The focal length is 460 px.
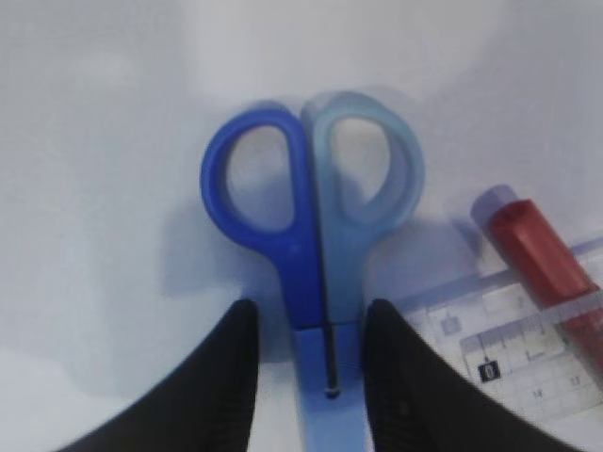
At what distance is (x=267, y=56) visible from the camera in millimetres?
108

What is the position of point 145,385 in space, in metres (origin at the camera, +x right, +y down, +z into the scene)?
(-0.041, 0.046, 0.123)

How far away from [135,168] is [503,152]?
0.299 feet

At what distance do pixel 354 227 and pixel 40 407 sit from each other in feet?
0.310

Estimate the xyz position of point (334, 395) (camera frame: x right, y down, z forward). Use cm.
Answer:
(0.8, 4.7, 11.9)

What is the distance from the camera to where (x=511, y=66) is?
11.3 cm

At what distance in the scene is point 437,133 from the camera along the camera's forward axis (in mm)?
115

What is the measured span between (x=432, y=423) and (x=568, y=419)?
3.70 inches

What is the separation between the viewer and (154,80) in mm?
108

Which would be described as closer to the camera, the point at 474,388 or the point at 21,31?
the point at 474,388

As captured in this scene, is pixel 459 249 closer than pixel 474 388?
No

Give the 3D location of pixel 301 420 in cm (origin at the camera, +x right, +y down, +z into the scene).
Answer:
(0.0, 5.7, 12.6)

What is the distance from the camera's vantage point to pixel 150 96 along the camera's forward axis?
4.27 inches

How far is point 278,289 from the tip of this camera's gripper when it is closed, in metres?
0.014

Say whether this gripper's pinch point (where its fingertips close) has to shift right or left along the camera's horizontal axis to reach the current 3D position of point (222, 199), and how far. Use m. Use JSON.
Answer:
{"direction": "left", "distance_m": 0.021}

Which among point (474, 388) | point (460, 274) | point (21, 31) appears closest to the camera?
point (474, 388)

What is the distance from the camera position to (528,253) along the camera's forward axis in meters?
0.114

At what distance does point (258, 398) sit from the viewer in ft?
0.415

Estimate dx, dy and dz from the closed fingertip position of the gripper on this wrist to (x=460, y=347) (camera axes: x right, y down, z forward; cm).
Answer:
(4.1, 0.5, 0.7)

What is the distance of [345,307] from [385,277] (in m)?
0.015

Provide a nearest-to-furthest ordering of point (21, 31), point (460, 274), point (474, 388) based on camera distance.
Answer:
point (474, 388), point (21, 31), point (460, 274)

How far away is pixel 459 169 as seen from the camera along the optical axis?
0.386 feet

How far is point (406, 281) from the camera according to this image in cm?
12.3

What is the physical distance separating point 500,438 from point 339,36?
0.087m

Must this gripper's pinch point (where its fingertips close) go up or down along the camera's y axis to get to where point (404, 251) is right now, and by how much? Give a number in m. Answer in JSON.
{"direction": "up", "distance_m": 0.021}

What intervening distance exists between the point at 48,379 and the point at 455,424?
10.3cm

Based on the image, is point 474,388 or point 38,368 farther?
point 38,368
